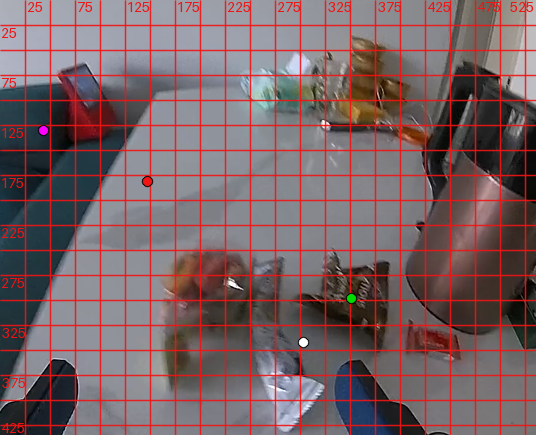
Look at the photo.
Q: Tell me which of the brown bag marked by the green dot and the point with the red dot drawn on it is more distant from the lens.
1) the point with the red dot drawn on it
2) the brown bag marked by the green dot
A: 1
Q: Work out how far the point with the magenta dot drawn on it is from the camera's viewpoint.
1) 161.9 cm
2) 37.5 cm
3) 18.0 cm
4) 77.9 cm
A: 4
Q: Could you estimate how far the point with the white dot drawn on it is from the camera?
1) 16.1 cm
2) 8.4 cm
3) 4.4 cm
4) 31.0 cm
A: 4
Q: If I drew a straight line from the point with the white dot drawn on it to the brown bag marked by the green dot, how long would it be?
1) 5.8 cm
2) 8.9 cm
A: 1
